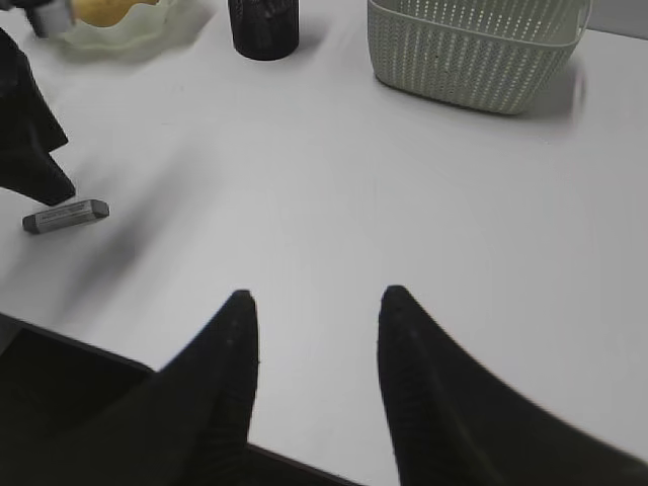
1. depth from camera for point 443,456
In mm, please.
70
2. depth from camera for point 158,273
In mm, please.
379
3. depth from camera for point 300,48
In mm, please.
564
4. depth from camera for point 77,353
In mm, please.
343
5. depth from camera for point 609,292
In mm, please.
374
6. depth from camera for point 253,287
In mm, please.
372
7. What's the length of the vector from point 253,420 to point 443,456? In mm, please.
268
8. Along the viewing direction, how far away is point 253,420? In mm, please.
314
